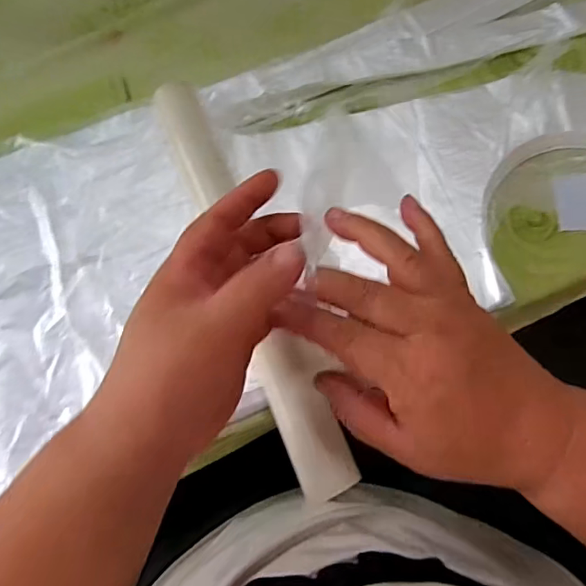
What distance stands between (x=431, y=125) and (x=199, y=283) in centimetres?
28.9

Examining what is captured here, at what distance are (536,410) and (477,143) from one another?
26.8cm

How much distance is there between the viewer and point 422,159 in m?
0.420

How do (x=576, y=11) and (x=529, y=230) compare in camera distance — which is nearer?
(x=529, y=230)

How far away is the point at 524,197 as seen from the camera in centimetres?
41.2

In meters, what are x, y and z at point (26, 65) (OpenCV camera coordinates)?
(-0.286, -0.253, 0.527)

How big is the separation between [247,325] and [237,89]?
31.3 cm

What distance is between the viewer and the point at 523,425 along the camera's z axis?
0.775 feet

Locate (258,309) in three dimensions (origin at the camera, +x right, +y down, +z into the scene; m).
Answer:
(-0.014, 0.005, 0.234)

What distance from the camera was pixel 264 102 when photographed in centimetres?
45.9

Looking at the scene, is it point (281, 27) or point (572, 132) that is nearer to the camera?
point (572, 132)

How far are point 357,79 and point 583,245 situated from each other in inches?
10.18

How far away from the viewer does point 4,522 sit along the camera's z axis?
0.799 feet

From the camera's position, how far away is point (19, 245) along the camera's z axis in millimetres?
451

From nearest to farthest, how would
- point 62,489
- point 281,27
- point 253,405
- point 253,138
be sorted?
point 62,489 < point 253,405 < point 253,138 < point 281,27

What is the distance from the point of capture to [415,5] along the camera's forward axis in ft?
1.573

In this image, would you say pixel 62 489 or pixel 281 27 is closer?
pixel 62 489

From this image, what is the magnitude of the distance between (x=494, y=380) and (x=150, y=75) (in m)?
0.458

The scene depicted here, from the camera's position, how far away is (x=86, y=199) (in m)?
0.455

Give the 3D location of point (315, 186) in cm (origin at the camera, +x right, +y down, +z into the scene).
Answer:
(1.5, -6.4, 27.4)

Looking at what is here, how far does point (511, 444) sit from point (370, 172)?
8.22 inches

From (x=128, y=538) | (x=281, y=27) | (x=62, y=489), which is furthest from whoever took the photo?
(x=281, y=27)

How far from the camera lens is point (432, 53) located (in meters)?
0.452
